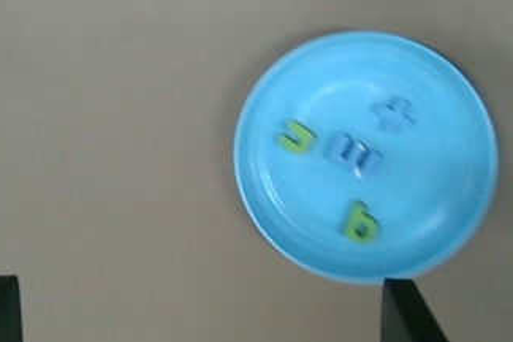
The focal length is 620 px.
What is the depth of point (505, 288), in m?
0.500
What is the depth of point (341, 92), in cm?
49.2
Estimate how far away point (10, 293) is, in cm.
14.4
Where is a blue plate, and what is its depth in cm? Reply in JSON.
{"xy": [366, 149], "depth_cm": 49.5}
